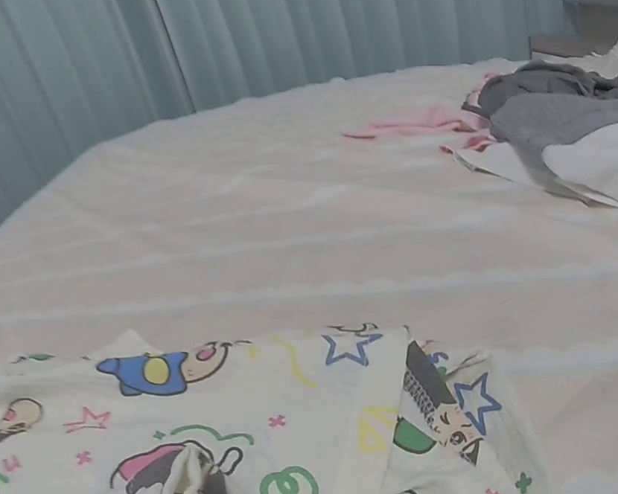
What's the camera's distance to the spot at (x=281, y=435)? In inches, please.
Roughly 5.8in from the viewpoint.

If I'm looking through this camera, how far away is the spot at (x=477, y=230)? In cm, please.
The spot at (x=477, y=230) sits about 33.0cm away.

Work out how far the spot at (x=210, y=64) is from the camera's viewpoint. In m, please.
Looks like 1.283m.

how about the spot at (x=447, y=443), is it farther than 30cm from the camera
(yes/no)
No

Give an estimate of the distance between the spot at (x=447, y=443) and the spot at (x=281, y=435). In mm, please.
I'd say 73mm.

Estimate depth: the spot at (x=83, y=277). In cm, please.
35.6cm, roughly.

